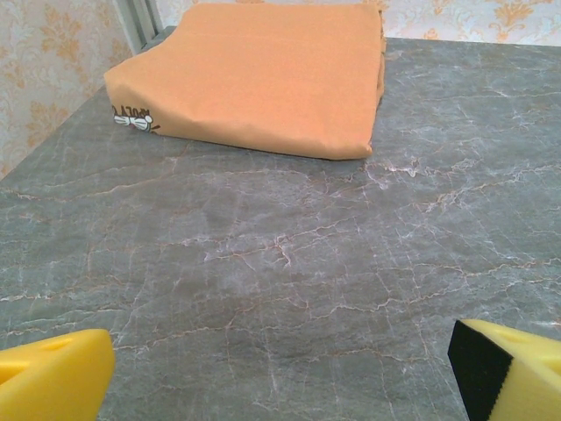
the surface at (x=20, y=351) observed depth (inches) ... 3
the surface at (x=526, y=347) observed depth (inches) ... 3
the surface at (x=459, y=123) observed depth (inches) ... 11
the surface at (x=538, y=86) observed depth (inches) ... 12
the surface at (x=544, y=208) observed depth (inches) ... 8
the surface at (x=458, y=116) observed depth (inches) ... 11
